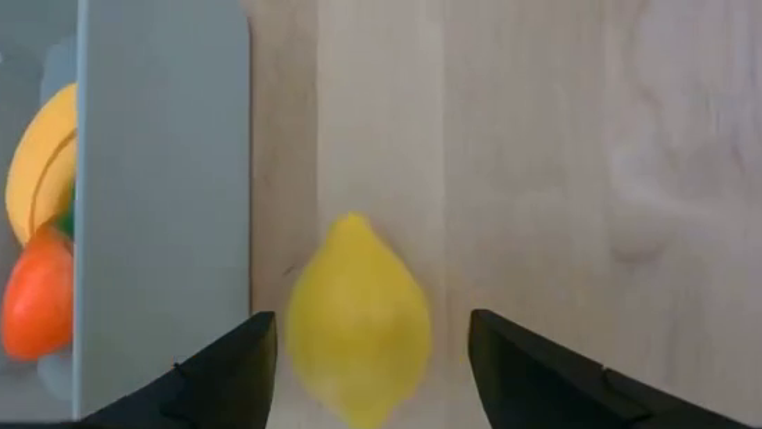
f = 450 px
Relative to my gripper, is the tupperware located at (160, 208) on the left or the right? left
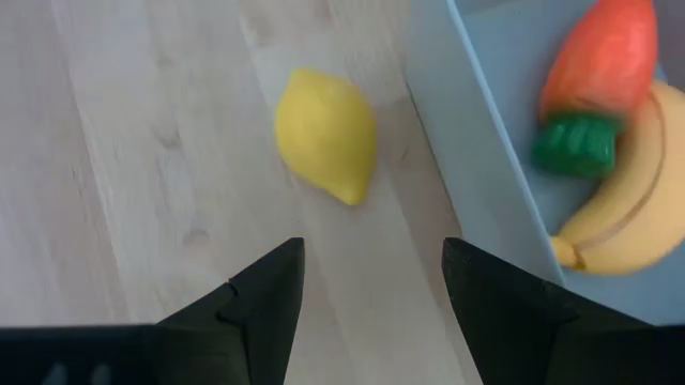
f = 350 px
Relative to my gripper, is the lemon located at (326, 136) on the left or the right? left
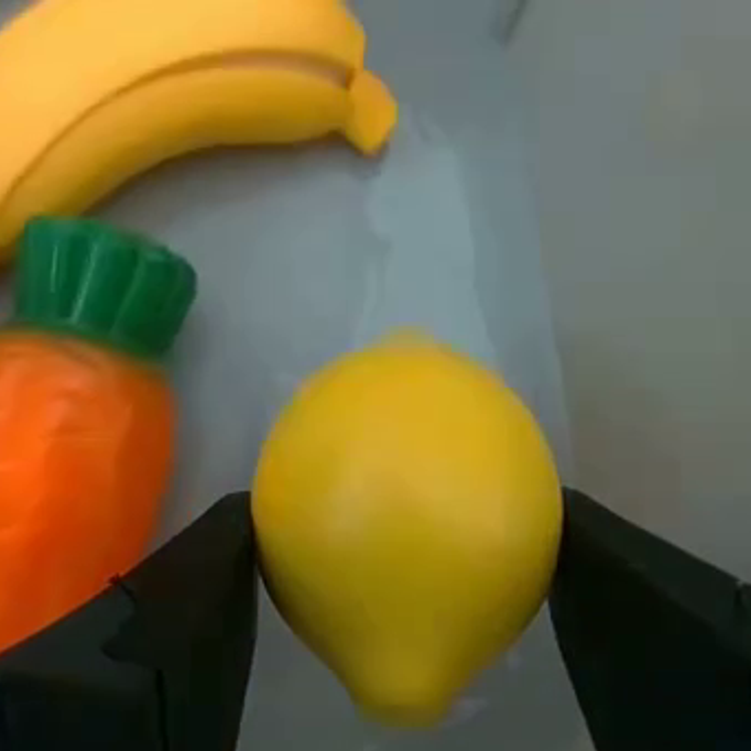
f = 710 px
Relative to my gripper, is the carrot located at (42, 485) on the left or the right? left
